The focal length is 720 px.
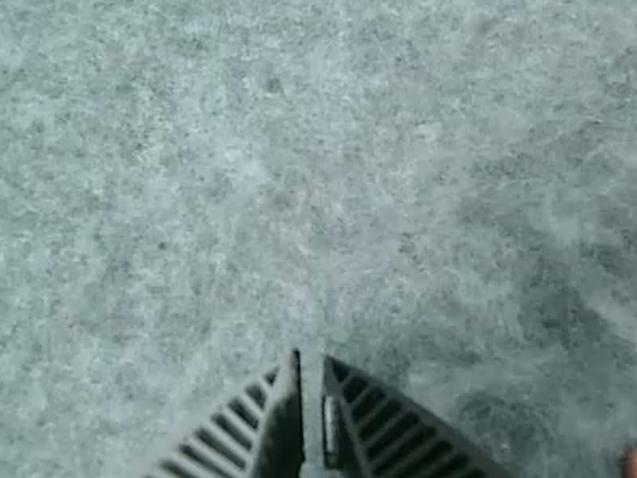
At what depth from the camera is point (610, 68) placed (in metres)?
0.177

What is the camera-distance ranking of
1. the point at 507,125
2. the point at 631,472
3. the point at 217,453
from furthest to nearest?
the point at 507,125 → the point at 631,472 → the point at 217,453

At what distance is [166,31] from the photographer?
18.6 centimetres

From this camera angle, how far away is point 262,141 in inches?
6.86

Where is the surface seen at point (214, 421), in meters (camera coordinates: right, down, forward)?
(-0.016, 0.028, 0.113)

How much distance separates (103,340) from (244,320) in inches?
1.16

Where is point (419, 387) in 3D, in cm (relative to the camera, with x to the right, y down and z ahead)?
(2.1, 3.2, 15.2)

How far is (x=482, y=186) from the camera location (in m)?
0.167

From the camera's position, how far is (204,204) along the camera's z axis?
16.6 cm

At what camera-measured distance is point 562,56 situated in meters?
0.179

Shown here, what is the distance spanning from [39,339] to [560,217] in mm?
117

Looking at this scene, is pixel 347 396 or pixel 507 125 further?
pixel 507 125

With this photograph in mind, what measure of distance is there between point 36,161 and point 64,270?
27 mm

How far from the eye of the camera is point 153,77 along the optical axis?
0.181m

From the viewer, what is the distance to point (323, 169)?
171 millimetres

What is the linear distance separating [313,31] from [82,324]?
3.52 inches

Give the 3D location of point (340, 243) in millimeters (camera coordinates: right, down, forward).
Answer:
(5, 1, 162)

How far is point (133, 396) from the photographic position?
0.501 feet

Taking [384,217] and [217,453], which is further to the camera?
[384,217]

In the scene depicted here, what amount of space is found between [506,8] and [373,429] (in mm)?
121

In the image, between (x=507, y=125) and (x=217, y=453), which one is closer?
(x=217, y=453)

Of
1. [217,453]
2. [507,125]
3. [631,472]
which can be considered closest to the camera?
[217,453]

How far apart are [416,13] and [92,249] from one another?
98mm
